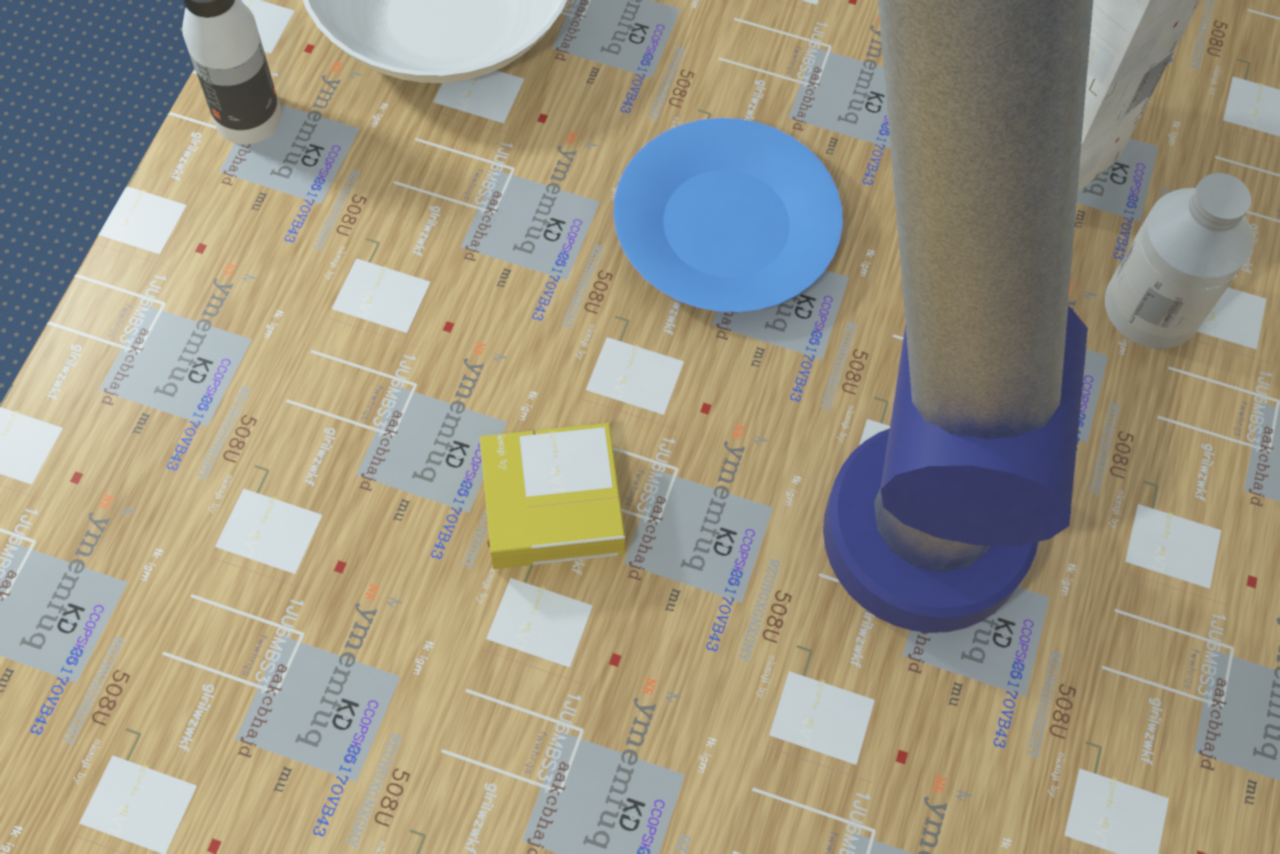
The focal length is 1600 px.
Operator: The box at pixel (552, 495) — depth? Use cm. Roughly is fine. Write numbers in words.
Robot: Eighty-nine centimetres.
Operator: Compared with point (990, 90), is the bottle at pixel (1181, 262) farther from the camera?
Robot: Yes.
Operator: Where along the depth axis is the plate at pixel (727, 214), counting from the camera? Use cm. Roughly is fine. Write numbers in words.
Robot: One hundred centimetres.
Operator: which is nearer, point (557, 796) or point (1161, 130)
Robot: Point (557, 796).
